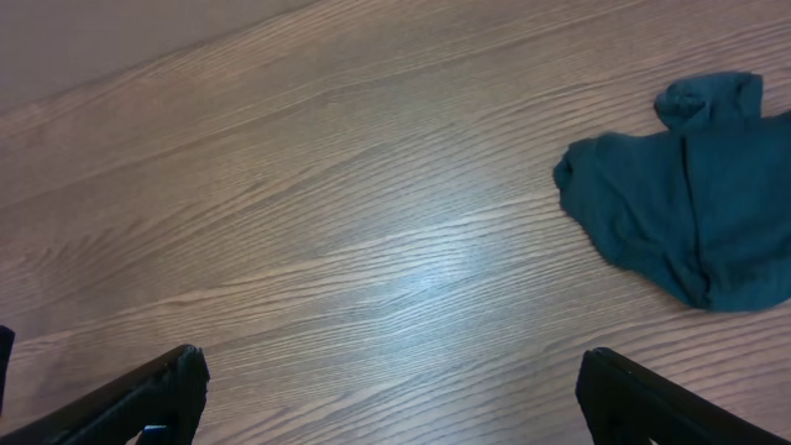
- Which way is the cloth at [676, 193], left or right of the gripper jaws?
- right
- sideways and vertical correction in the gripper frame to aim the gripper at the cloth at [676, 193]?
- right 29.8 cm, down 7.6 cm
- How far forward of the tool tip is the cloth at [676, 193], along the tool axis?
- ~32.4 cm
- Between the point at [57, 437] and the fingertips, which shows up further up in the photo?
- the fingertips
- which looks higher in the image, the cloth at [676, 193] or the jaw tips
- the cloth at [676, 193]
